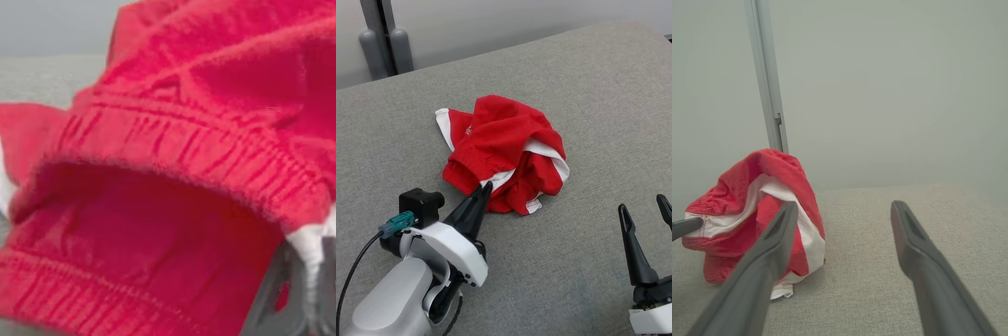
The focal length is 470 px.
The distance from the camera to the spot at column 309, row 10 is 11.8 cm.
Comparing the spot at column 9, row 155 and the spot at column 241, row 32, the smaller distance from the camera belongs to the spot at column 241, row 32.
In the real scene, the spot at column 325, row 122 and the spot at column 254, row 12 are separated by 3.3 cm, point to point.
